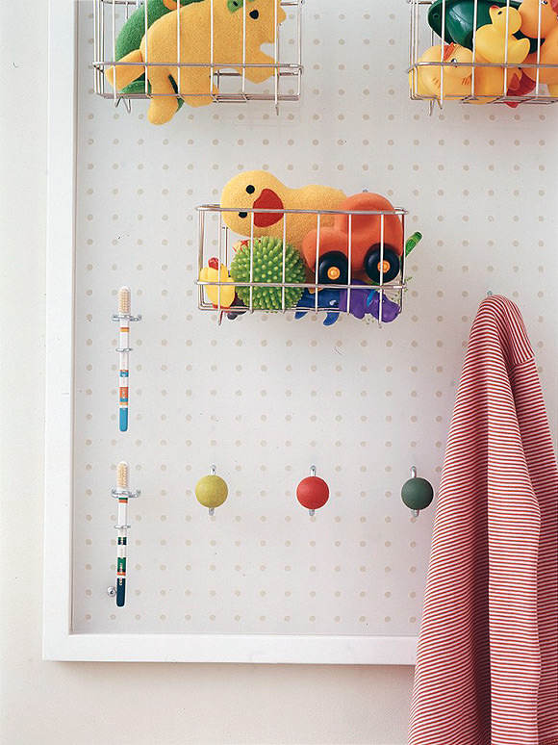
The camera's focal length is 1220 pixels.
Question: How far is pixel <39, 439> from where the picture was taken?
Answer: ~1302 millimetres

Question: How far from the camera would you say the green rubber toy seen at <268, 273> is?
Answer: ~1178 millimetres

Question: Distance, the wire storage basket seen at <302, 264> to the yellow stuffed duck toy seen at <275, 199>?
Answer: ~68 millimetres

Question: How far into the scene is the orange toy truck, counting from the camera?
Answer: ~1185 millimetres

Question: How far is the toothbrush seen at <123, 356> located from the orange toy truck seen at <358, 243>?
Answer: ~276 millimetres

